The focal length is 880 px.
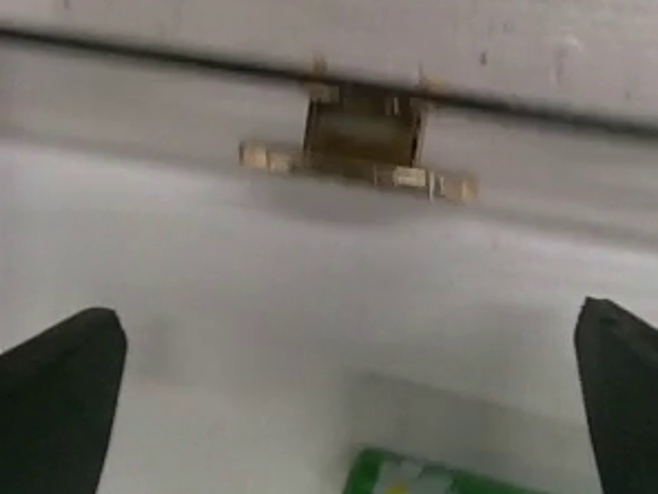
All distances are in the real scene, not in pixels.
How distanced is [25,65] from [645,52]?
5.09 inches

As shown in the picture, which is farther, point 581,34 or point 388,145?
point 581,34

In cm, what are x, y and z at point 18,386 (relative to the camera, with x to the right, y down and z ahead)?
(-3.8, 1.7, 11.1)

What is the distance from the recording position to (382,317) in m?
0.18

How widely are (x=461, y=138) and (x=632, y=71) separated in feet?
0.12

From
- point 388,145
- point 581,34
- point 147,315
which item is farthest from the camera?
point 147,315

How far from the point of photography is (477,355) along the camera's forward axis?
180mm

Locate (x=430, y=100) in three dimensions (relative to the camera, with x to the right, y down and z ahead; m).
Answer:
(0.021, -0.029, 0.175)

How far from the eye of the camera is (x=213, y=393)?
0.630 ft

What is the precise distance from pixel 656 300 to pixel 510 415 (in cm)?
3.8

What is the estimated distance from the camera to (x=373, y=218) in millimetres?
181

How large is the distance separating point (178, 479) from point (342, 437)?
3.8 centimetres

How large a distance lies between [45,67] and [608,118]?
0.388 ft

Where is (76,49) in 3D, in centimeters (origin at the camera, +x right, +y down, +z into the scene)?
(-5.4, -4.2, 18.8)

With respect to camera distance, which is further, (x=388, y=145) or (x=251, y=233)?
(x=251, y=233)

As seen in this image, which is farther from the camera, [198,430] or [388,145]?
[198,430]

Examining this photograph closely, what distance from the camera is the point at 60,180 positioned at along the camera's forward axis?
192 millimetres

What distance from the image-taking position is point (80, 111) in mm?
189

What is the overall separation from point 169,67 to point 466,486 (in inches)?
4.20

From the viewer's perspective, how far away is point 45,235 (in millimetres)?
195

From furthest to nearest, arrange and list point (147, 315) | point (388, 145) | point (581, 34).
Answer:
point (147, 315) > point (581, 34) > point (388, 145)

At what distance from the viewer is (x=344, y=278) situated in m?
0.18

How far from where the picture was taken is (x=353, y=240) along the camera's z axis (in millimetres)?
182
